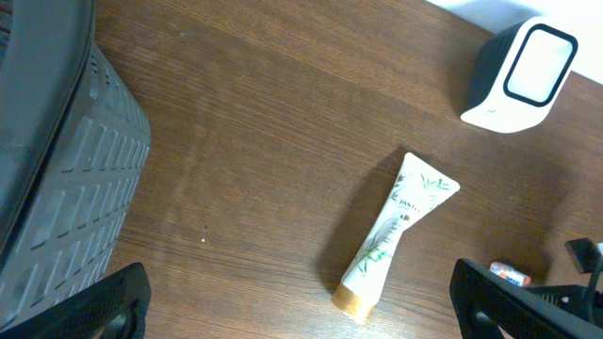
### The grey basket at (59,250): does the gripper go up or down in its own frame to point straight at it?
Down

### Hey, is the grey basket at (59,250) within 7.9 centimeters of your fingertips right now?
Nope

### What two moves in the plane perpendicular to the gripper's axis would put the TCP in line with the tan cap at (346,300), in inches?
Right by 2.0 inches, down by 8.7 inches

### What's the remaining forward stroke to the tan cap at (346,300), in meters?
0.183 meters

